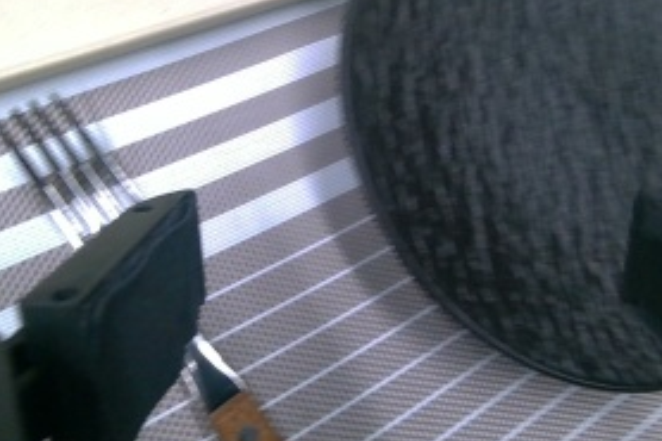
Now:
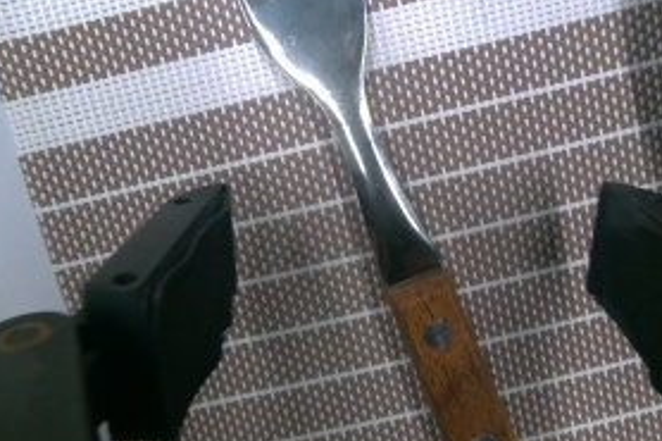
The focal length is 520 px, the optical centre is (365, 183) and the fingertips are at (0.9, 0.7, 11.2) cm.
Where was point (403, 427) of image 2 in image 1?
out of view
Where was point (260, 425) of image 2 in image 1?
out of view
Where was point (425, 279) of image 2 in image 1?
[234, 399]
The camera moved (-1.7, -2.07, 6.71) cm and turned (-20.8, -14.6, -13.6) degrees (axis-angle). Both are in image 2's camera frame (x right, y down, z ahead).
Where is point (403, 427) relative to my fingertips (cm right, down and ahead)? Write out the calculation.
In image 1: out of view, so can't triangulate
Depth by eye ≈ 11.9 cm
Right of the camera = (x - centre x) × depth / focal length = (403 - 365) × 11.9 / 520 = 0.9 cm
Down from the camera = (y - centre y) × depth / focal length = (427 - 183) × 11.9 / 520 = 5.6 cm
From the fingertips = (right, down, depth) - fingertips = (0.9, 5.6, 11.9) - (0.9, 0.7, 11.2) = (0.0, 4.9, 0.7) cm
Between the fingers? no
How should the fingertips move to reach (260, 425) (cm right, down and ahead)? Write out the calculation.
In image 1: out of view, so can't triangulate
Depth by eye ≈ 11.8 cm
Right of the camera = (x - centre x) × depth / focal length = (260 - 365) × 11.8 / 520 = -2.4 cm
Down from the camera = (y - centre y) × depth / focal length = (425 - 183) × 11.8 / 520 = 5.5 cm
From the fingertips = (right, down, depth) - fingertips = (-2.4, 5.5, 11.8) - (0.9, 0.7, 11.2) = (-3.3, 4.8, 0.6) cm
Between the fingers? no
